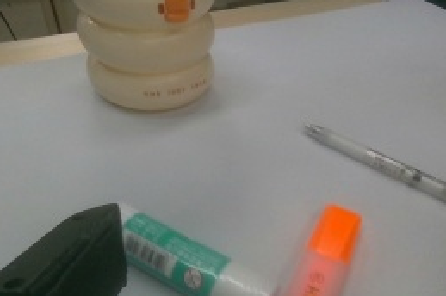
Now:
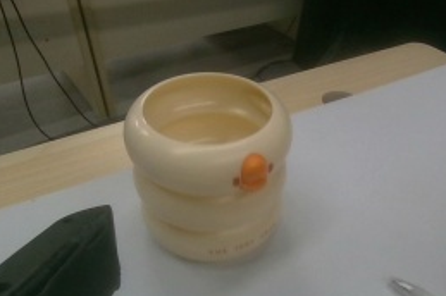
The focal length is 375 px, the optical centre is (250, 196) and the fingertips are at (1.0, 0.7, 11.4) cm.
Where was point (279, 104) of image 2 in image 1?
out of view
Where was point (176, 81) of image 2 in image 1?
out of view
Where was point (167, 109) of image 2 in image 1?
out of view
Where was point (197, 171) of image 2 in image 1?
out of view
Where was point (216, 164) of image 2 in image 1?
out of view
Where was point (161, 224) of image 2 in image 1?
[98, 67]
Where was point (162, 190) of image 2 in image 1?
[97, 24]
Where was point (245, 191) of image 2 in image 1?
[171, 26]
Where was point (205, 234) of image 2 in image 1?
[139, 76]
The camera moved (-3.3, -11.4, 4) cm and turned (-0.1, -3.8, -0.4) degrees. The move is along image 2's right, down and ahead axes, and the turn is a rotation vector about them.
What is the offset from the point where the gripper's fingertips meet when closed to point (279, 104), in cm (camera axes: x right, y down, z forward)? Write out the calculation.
In image 1: out of view, so can't triangulate
Estimated depth ≈ 23.4 cm
Right of the camera = (x - centre x) × depth / focal length = (279 - 250) × 23.4 / 375 = 1.8 cm
Down from the camera = (y - centre y) × depth / focal length = (104 - 196) × 23.4 / 375 = -5.7 cm
From the fingertips = (right, down, depth) - fingertips = (1.8, -5.7, 23.4) - (1.0, 0.7, 11.4) = (0.8, -6.4, 12.0) cm
Between the fingers? no
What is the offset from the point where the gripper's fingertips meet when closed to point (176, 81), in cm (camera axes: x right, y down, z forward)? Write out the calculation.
In image 1: out of view, so can't triangulate
Estimated depth ≈ 24.6 cm
Right of the camera = (x - centre x) × depth / focal length = (176 - 250) × 24.6 / 375 = -4.9 cm
Down from the camera = (y - centre y) × depth / focal length = (81 - 196) × 24.6 / 375 = -7.5 cm
From the fingertips = (right, down, depth) - fingertips = (-4.9, -7.5, 24.6) - (1.0, 0.7, 11.4) = (-5.9, -8.2, 13.2) cm
Between the fingers? no
